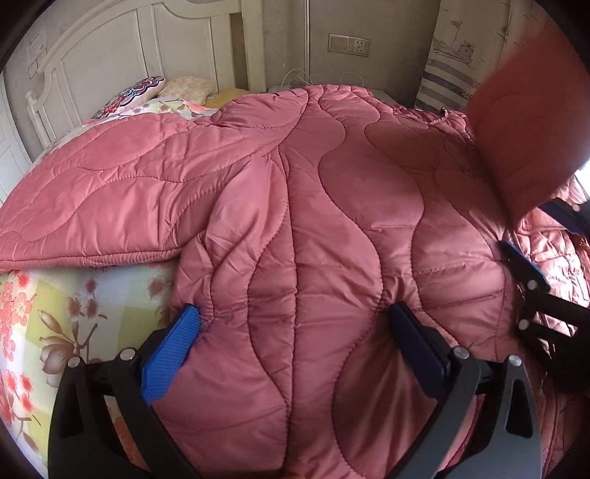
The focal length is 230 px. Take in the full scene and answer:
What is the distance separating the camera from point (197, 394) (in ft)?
0.257

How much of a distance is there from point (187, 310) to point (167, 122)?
0.189 m

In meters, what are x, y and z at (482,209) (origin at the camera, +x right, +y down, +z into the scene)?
(0.167, -0.032, 0.149)

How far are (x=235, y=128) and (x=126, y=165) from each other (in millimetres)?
101

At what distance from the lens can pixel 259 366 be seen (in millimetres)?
89

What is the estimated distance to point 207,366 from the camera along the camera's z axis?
3.39 inches

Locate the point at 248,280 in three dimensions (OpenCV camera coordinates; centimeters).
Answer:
(-2.2, 1.8, 10.9)

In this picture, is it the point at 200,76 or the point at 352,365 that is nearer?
the point at 352,365

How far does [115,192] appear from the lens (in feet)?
0.421

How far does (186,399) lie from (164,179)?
14.2 centimetres

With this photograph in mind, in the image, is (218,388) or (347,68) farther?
(347,68)

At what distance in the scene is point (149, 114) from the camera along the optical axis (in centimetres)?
18.2

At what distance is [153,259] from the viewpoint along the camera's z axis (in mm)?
132

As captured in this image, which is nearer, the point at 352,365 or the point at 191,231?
the point at 352,365

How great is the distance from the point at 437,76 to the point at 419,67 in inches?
12.19

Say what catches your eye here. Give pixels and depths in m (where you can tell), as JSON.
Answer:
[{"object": "white headboard", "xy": [122, 48]}, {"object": "socket plate", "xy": [349, 44]}, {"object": "floral sheet", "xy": [55, 306]}, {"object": "striped curtain", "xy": [454, 63]}, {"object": "blurred pink sleeve", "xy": [527, 129]}, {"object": "large pink quilted jacket", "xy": [313, 206], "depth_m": 0.141}]

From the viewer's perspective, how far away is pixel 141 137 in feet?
0.513

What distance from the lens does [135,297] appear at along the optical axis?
0.132 meters
